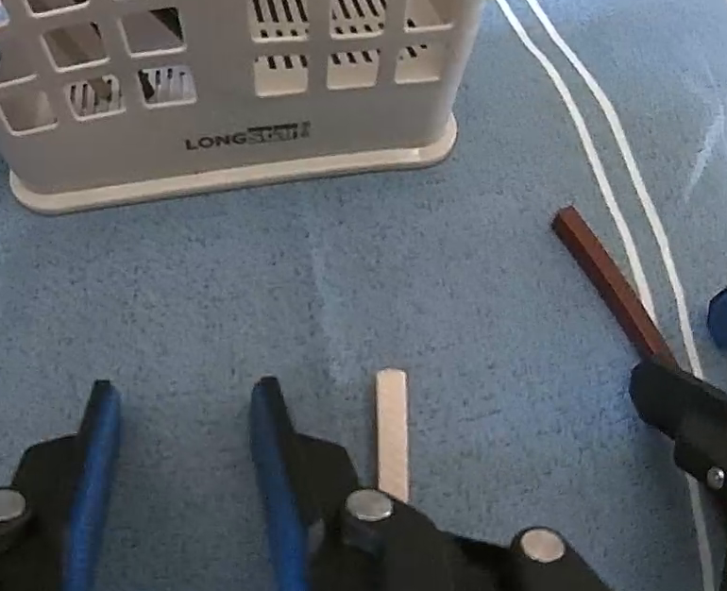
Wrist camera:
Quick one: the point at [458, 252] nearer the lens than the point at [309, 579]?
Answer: nope
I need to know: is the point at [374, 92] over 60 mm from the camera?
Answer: yep
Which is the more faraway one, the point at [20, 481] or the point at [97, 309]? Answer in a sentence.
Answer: Between the point at [20, 481] and the point at [97, 309], the greater distance from the camera belongs to the point at [97, 309].
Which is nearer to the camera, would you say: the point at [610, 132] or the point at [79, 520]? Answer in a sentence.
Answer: Of the two, the point at [610, 132] and the point at [79, 520], the one nearest the camera is the point at [79, 520].
